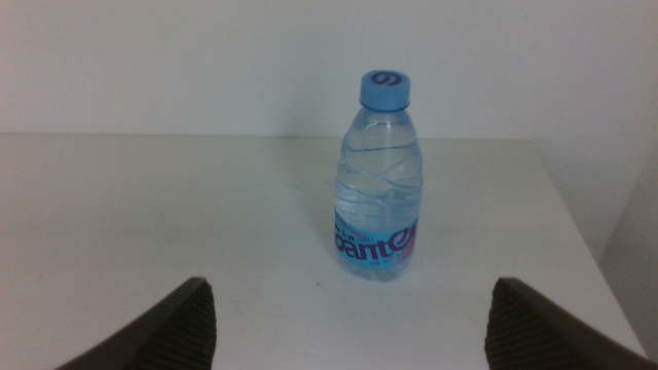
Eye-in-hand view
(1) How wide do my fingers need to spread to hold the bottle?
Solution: The bottle has a width of 6.1cm.
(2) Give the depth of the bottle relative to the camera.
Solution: Relative to the camera, the bottle sits at a depth of 31.0cm.
